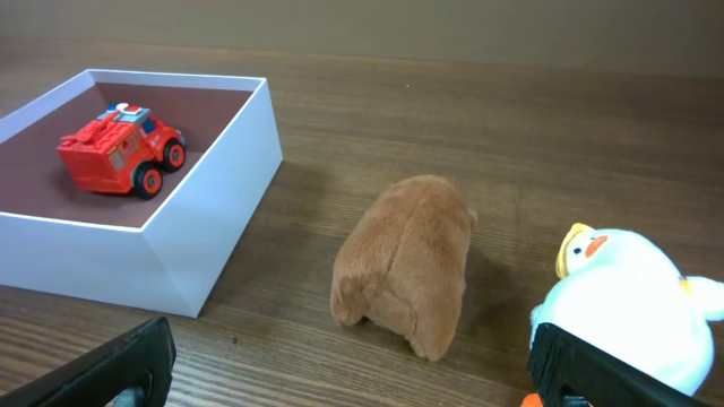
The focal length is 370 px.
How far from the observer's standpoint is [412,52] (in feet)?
1.899

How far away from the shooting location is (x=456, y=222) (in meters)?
0.208

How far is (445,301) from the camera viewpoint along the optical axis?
8.00 inches

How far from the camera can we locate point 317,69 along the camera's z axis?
564 mm

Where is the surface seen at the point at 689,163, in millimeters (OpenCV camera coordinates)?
(337, -40, 370)

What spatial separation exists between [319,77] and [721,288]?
0.490m

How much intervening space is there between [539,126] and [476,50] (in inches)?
7.53

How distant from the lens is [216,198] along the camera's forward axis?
265 millimetres

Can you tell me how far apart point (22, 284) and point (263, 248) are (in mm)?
177

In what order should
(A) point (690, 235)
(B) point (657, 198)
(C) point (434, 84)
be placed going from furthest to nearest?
(C) point (434, 84) > (B) point (657, 198) > (A) point (690, 235)

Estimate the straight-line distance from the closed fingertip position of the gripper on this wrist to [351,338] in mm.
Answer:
160

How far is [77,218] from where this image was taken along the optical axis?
1.091 ft

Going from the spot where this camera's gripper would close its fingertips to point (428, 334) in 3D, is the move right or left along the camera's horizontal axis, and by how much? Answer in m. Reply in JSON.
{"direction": "right", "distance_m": 0.040}

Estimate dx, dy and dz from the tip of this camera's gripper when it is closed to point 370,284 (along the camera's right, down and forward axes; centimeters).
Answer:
(0.7, 1.0, 10.8)

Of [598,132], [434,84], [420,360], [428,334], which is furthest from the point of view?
[434,84]

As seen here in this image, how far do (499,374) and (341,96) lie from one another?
0.385 m

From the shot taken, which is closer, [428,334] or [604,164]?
[428,334]

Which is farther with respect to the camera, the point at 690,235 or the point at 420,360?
the point at 690,235

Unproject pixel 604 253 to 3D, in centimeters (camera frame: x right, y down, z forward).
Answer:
(14.7, 3.1, 21.8)

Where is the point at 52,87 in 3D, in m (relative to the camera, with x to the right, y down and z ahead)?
(-0.463, -0.173, 0.549)

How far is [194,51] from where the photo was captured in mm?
635

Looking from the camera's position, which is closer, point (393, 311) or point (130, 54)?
point (393, 311)

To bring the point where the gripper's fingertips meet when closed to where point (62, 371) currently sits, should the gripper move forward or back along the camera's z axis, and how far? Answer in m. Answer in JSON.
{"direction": "back", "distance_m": 0.030}

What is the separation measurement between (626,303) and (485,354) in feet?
0.297

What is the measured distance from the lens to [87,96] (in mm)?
357

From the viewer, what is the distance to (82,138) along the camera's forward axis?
12.03 inches

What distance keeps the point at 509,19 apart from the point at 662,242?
366mm
